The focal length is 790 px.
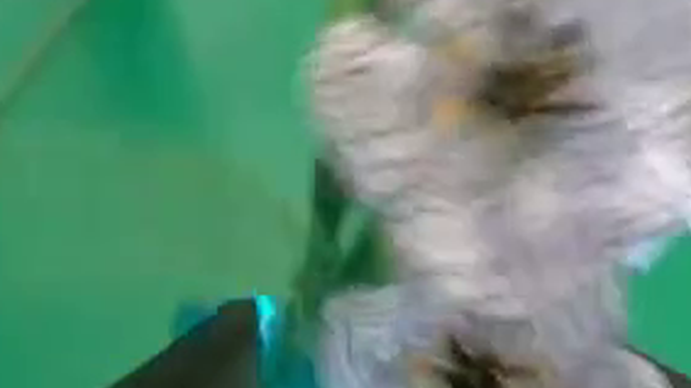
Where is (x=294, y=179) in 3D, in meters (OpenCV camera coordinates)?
(-0.027, -0.007, 0.407)

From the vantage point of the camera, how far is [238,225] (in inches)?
15.48

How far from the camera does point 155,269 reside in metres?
0.38

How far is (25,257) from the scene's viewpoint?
375mm

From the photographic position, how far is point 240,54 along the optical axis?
1.446ft

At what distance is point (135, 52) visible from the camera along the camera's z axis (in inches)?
17.15

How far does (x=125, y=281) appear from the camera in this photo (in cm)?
37.5

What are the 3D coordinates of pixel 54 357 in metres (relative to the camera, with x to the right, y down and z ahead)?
(-0.134, 0.075, 0.355)

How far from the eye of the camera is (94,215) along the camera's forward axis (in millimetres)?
388

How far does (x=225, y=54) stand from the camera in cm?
44.0

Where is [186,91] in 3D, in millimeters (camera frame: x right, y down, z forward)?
(-87, -56, 427)

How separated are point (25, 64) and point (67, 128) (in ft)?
0.16

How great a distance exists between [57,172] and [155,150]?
5.1 centimetres

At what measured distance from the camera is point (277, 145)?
1.364 feet

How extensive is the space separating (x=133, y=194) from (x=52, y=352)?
0.09 meters
